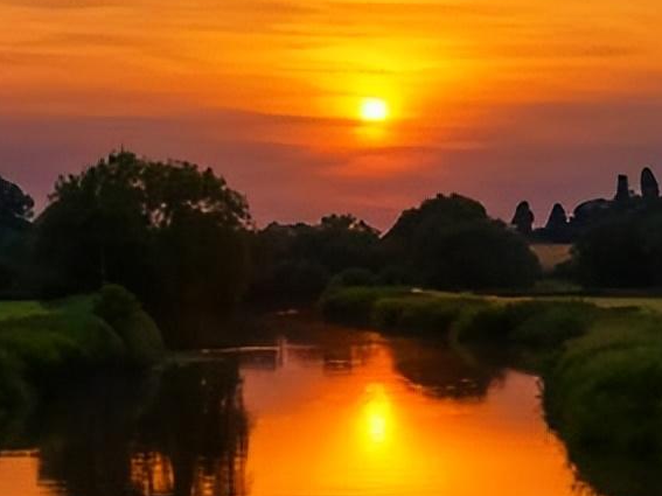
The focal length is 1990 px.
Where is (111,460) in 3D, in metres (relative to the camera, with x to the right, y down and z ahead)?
(-3.29, 3.19, 29.94)

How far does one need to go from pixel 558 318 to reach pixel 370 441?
94.2 feet

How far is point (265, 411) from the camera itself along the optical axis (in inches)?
1510

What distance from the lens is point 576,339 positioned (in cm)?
4659

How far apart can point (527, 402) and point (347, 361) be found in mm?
15474

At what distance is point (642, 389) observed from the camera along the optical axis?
30.0 meters

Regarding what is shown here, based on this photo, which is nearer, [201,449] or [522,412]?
[201,449]

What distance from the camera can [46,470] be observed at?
2829 centimetres

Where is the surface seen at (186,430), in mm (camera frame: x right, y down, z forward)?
(-2553, 3213, 35194)

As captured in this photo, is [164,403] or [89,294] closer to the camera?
[164,403]

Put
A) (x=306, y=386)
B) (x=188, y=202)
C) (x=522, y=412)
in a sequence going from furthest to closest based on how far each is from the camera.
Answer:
(x=188, y=202) > (x=306, y=386) > (x=522, y=412)

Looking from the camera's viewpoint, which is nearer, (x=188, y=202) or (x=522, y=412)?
(x=522, y=412)

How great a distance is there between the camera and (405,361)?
54980 millimetres

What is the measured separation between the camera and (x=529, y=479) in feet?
88.5

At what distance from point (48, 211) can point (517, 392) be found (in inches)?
1245

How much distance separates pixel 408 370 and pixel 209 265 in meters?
28.8

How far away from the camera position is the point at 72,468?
28638 mm

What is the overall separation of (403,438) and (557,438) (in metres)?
2.51

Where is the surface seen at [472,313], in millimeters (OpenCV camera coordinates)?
(4847, 2244, 68236)

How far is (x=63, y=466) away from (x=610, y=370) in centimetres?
881

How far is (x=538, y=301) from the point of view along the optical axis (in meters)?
67.7

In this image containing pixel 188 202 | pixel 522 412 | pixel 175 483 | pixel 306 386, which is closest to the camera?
pixel 175 483

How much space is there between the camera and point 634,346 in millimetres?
35092
